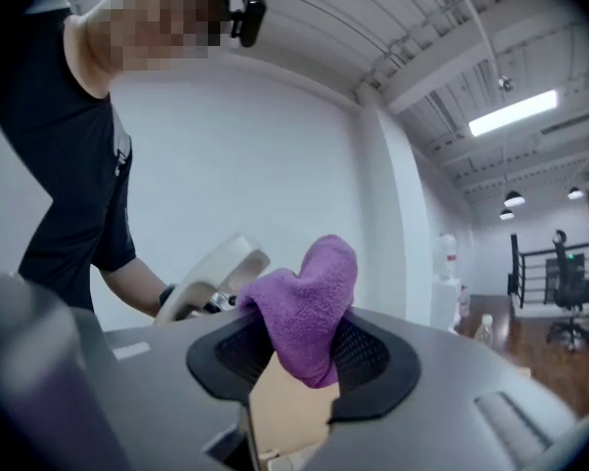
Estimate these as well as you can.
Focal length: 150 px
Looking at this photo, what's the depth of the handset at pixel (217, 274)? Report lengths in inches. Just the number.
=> 5.0
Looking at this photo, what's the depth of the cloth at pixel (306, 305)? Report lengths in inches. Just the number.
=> 2.8
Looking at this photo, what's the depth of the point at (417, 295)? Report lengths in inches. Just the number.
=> 38.8
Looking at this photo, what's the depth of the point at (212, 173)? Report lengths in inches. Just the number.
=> 29.8
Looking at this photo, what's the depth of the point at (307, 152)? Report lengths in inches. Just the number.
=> 40.4
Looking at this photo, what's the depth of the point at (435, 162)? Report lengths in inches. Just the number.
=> 86.0
